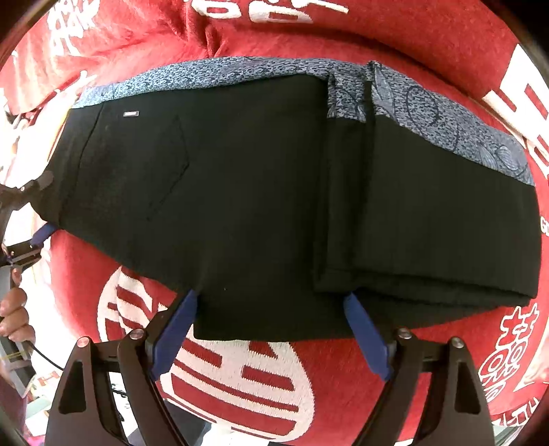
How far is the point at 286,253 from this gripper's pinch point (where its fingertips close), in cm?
2.7

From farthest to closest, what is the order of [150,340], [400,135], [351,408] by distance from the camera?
[351,408] > [400,135] > [150,340]

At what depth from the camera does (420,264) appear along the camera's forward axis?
93 mm

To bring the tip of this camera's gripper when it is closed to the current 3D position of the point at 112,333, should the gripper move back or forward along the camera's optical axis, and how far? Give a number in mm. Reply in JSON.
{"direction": "forward", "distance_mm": 43}

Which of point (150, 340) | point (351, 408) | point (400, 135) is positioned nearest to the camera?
point (150, 340)

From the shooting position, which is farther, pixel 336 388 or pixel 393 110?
pixel 336 388

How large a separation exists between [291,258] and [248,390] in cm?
11.7

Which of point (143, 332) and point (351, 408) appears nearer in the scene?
point (143, 332)

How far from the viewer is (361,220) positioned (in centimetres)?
10.2

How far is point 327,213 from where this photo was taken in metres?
0.114

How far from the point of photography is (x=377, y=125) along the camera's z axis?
10.2 centimetres

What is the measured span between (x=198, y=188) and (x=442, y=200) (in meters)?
0.160

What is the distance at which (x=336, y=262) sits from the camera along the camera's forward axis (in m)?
0.108

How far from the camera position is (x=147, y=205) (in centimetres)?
14.9

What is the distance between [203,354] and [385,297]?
13.8 cm

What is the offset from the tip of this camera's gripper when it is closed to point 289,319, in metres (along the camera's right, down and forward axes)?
(0.010, 0.017, -0.006)

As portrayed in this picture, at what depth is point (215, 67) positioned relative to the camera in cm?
13.3

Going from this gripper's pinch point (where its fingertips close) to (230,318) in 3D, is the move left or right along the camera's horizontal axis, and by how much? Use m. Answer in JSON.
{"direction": "left", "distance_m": 0.027}

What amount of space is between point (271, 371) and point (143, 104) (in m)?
0.263

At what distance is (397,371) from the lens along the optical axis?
49mm

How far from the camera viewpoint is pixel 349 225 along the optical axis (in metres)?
0.107

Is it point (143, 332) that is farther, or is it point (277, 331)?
point (277, 331)

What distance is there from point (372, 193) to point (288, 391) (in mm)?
152

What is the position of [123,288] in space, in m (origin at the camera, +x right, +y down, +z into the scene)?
(-0.143, 0.053, 0.165)

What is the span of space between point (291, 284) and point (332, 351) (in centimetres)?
6.0

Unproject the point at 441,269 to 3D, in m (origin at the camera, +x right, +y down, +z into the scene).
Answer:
(0.096, 0.020, 0.089)

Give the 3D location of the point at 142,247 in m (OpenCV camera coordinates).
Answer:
(-0.103, 0.011, 0.148)
